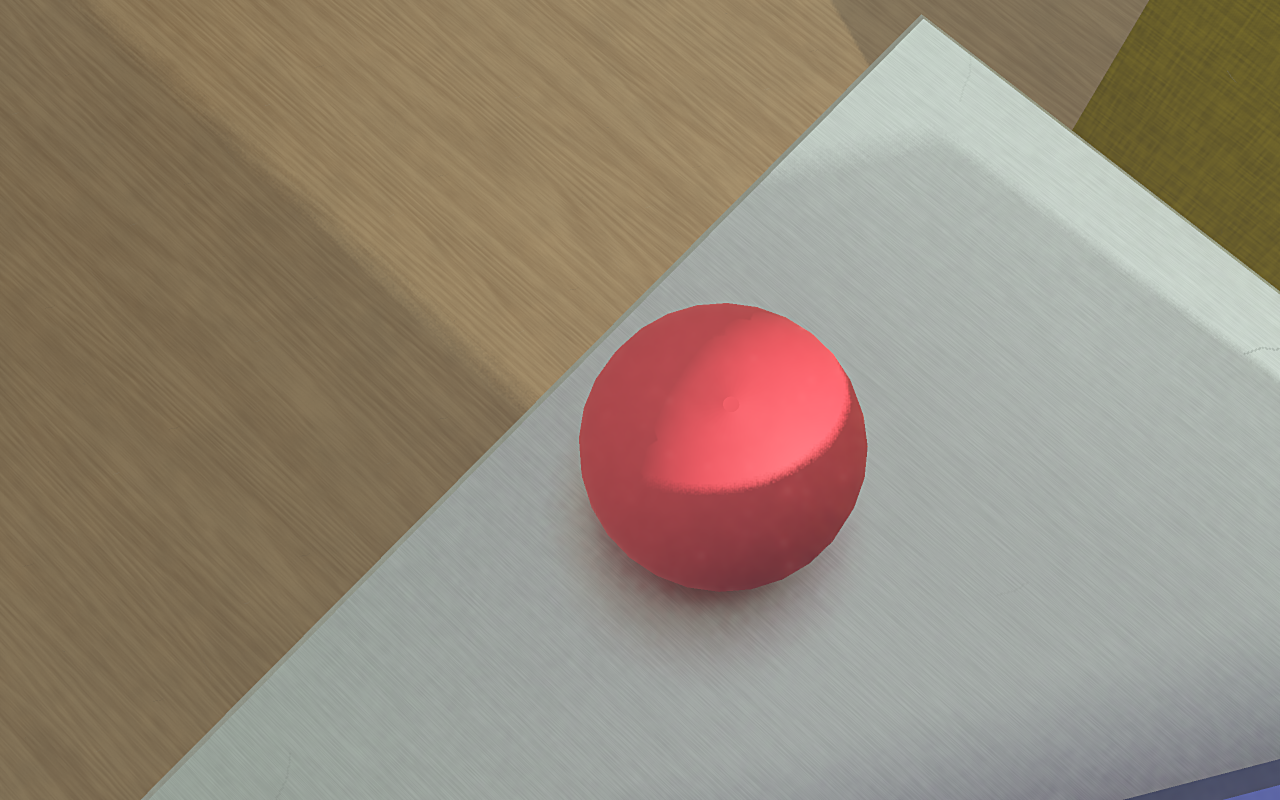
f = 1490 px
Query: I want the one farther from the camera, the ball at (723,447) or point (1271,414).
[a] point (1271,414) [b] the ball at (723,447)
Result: a
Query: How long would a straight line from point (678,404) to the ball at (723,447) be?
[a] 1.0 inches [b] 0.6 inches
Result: b
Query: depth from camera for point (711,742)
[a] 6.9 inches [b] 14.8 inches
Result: b
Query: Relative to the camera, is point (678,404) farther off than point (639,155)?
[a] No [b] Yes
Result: a
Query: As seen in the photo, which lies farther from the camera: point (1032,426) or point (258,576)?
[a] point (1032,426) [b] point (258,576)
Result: b
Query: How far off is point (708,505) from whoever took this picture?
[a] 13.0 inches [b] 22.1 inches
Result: a
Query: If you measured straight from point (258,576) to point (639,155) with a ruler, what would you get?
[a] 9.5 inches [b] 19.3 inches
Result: b
